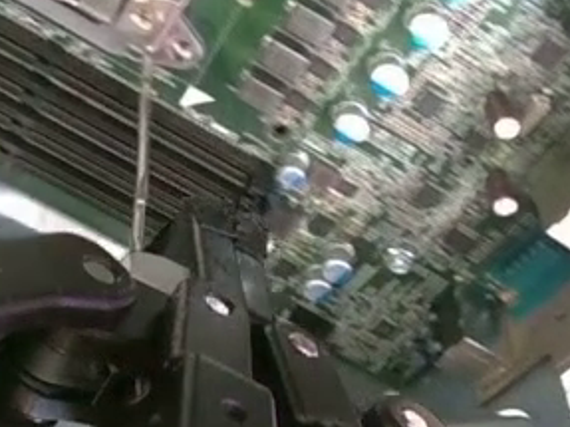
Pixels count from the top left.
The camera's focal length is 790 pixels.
What is the direct line distance between the locking lever seen at (143, 145) and the point at (288, 155)? No need to be exact. Say it as you would aloud.
four centimetres
Compute the depth of the point at (10, 88) in camera coordinates. No need to be exact. Say it as you would aloud.
twenty-one centimetres
Say whether the point at (34, 302) is located less than 20 centimetres from the camera that shot this. Yes or no?
yes
If I'm looking through this camera, how far away is the point at (320, 58)? No need to be exact. Say it as you would aloud.
twenty centimetres
Depth estimate for the locking lever seen at (143, 145), please. No need to be exact. Say it as you would aloud.
twenty-one centimetres
how far away is the point at (459, 231) from the camera in this shot
No need to be exact. Say it as you would aloud.
twenty-two centimetres
I need to know if the point at (505, 74) is closer than 30 centimetres to the camera. Yes or no?
yes
how far the point at (34, 302) from the point at (320, 58)
No need to be exact. Say it as you would aloud.
twelve centimetres
